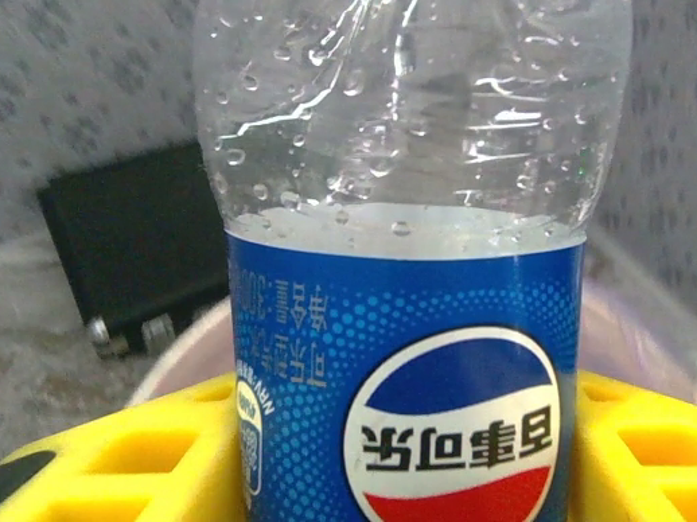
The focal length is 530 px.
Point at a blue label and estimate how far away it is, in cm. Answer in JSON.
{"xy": [405, 393], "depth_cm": 5.6}
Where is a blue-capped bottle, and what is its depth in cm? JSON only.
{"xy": [381, 236], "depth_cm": 5.9}
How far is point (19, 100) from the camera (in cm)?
48.8
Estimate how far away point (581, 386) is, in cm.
8.0
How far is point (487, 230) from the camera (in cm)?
6.1
